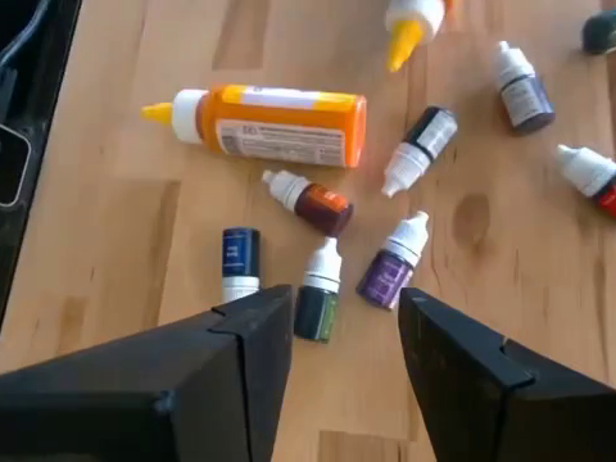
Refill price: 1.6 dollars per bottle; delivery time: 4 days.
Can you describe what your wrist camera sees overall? A light wooden surface is scattered with small dropper-style bottles in dark, purple, green and reddish colours, along with larger orange bottles that have yellow tips. Two black gripper fingers reach in from the bottom of the view. Part of a black object sits along the left edge.
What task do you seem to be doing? I seem to be reaching down to pick up one of the small bottles from the table.
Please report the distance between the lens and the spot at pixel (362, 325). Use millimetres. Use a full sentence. In this image, the depth of the spot at pixel (362, 325) is roughly 199 mm.
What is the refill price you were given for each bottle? The refill price is 1.6 dollars per bottle.
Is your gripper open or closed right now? Open
